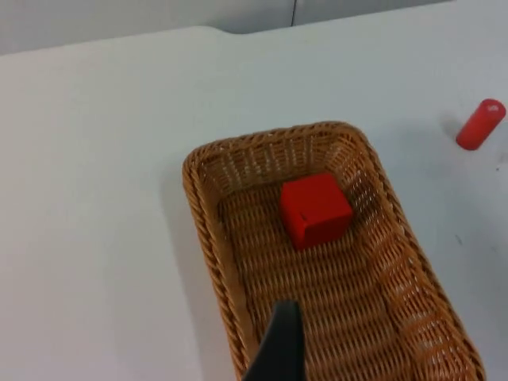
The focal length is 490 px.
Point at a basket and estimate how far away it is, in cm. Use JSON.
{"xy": [190, 182], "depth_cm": 44.8}
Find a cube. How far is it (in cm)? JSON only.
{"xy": [316, 209], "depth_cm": 43.9}
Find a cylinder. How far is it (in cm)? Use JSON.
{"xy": [479, 125], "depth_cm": 54.0}
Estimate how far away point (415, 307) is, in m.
0.429
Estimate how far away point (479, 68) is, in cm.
64.8
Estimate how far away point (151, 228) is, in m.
0.493
